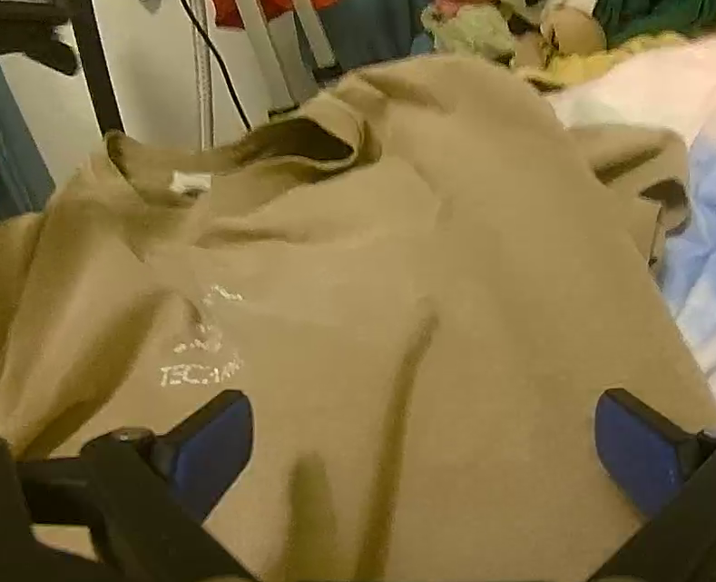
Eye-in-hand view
Q1. Quick one: depth of point (94, 64)? Reply in plain English.
A1. Roughly 97.9 centimetres from the viewpoint.

Q2. Quick one: depth of point (631, 183)? Reply in plain English.
A2. Roughly 27.0 centimetres from the viewpoint.

Q3. Quick one: depth of point (11, 82)? Reply in plain English.
A3. Roughly 159.3 centimetres from the viewpoint.

Q4. Quick one: depth of point (407, 429)? Reply in plain English.
A4. Roughly 19.4 centimetres from the viewpoint.

Q5. Quick one: depth of point (681, 197)? Reply in plain English.
A5. Roughly 25.9 centimetres from the viewpoint.

